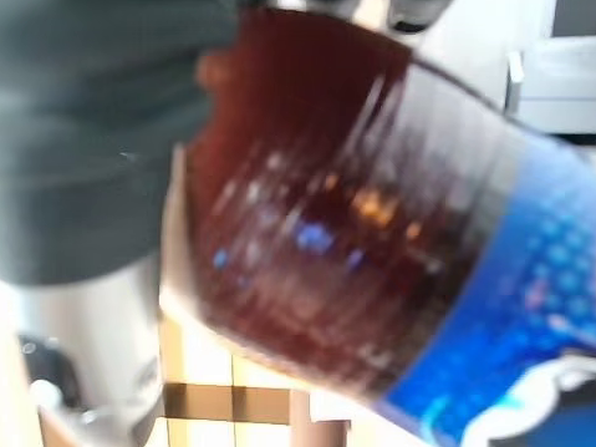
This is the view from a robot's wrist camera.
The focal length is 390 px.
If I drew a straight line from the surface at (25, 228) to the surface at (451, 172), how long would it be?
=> Around 73 millimetres
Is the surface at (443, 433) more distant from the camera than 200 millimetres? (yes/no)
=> No
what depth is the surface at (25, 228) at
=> Around 54 millimetres
